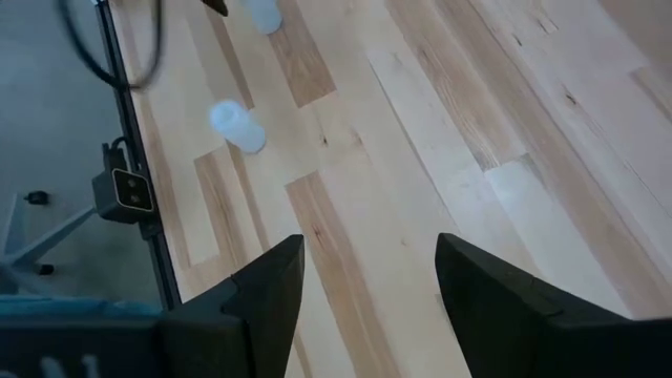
(1) How far does pixel (233, 113) lie from the point of view of this shot?
(a) 31.1 cm
(b) 15.4 cm
Solution: a
(2) How far does pixel (401, 154) lie from the point of view of this shot?
(a) 32.9 cm
(b) 9.1 cm
(c) 62.4 cm
(d) 17.3 cm
Solution: a
(3) How far does pixel (452, 89) lie from the point of view of this shot?
(a) 33.4 cm
(b) 70.3 cm
(c) 147.9 cm
Solution: a
